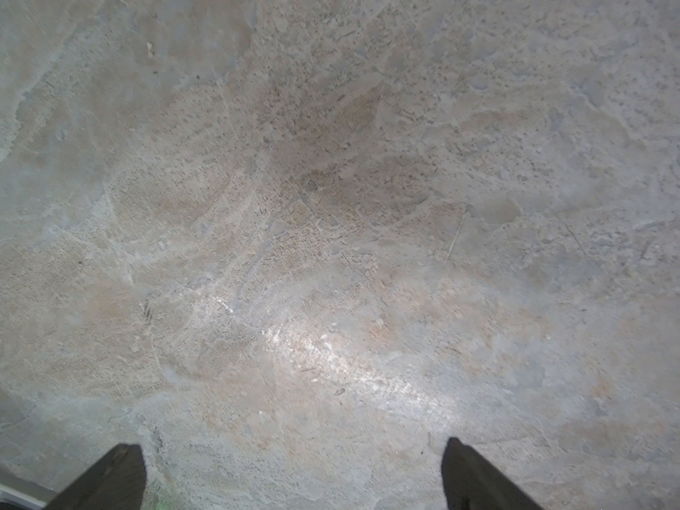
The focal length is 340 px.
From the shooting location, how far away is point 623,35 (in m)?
0.147

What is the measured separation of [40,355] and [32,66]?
13.4 centimetres

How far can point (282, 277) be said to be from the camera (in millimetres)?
162

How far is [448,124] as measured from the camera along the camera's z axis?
0.495 feet

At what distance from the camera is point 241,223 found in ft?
0.509

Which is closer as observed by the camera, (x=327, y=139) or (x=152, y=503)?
(x=327, y=139)

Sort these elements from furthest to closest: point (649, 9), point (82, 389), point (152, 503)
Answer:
point (152, 503) > point (82, 389) > point (649, 9)

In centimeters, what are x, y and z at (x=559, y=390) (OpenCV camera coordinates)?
(10.7, 6.4, 18.6)

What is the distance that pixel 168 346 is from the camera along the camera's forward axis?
0.549 ft

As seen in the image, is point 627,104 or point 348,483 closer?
point 627,104

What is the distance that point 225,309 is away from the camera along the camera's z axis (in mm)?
165

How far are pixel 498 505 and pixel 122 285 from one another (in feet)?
0.550

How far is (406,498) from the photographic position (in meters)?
0.199

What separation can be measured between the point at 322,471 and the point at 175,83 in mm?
199

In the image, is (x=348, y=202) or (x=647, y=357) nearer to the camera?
(x=348, y=202)

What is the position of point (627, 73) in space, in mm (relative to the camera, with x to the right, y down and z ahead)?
(111, -67, 151)

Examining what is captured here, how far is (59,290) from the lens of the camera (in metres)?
0.157

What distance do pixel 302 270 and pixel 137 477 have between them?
98 mm

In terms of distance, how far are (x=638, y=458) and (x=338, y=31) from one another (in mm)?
246

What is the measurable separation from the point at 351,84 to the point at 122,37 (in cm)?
9.7

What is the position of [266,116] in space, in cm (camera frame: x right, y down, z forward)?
(-3.3, -5.6, 14.5)

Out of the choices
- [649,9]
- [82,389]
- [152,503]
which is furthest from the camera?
[152,503]

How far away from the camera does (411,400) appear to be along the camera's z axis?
0.183m
